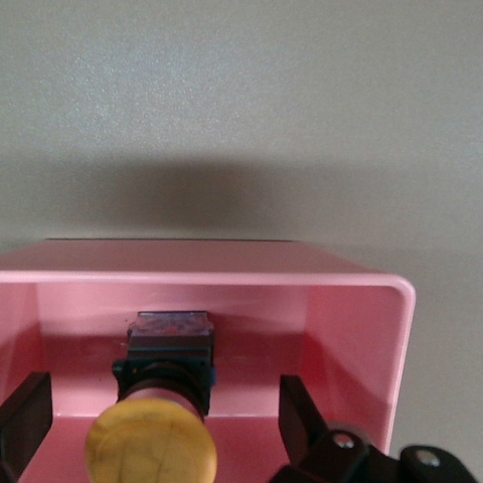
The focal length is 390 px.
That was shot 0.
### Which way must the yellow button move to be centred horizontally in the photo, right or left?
right

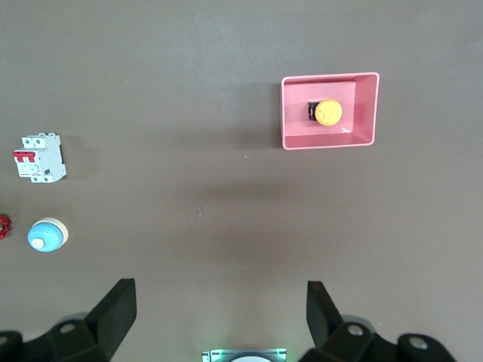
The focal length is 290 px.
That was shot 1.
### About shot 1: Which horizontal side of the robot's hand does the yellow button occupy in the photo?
right

